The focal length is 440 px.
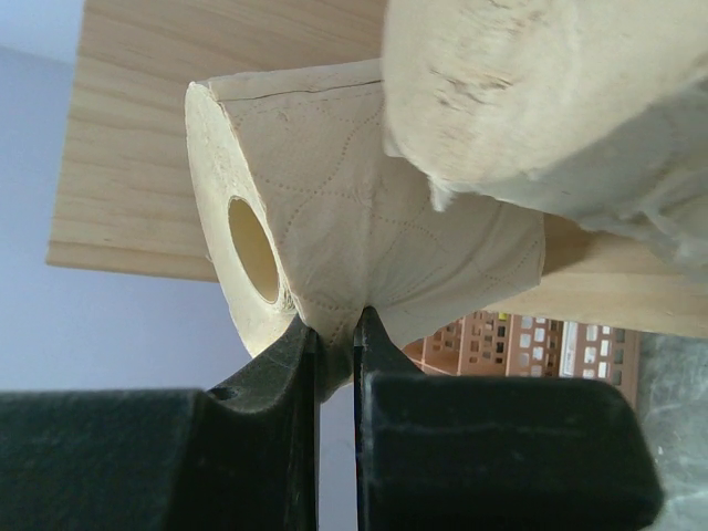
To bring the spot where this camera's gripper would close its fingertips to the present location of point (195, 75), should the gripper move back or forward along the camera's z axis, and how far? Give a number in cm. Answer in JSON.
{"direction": "forward", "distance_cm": 7.0}

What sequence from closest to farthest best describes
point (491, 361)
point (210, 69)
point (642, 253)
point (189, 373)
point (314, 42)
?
point (642, 253) < point (210, 69) < point (314, 42) < point (491, 361) < point (189, 373)

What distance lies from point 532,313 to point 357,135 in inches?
4.72

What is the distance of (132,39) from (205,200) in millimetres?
98

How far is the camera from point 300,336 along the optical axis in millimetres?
112

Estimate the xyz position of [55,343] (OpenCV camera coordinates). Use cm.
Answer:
(-40.3, 10.7, 56.6)

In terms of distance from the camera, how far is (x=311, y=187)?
125mm

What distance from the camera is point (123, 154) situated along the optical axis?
0.206m

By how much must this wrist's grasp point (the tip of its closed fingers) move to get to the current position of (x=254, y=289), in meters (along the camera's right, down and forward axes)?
(-0.038, -0.006, 0.018)

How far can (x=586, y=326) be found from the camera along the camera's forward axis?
395 millimetres

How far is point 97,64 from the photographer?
0.202 m

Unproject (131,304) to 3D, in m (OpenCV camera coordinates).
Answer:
(-0.321, 0.059, 0.599)

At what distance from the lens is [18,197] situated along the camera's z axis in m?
0.560

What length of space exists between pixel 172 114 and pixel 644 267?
8.51 inches

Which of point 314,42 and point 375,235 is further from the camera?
point 314,42

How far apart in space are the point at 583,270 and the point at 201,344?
0.575 meters

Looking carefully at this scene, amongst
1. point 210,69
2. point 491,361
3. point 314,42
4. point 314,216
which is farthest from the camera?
point 491,361

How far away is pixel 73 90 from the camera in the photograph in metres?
0.198

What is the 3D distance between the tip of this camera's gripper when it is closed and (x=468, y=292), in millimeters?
41

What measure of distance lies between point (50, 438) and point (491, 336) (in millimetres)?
565

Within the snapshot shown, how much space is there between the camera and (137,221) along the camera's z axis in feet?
0.681

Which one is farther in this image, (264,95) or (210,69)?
(210,69)

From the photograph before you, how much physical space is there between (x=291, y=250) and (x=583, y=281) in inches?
4.64

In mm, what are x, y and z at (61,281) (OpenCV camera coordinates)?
(-399, 25, 571)

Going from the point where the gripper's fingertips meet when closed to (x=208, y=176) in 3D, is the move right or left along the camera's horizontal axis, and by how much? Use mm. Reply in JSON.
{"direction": "left", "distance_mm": 56}

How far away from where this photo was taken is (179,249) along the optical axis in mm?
215

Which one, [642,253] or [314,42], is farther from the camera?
[314,42]
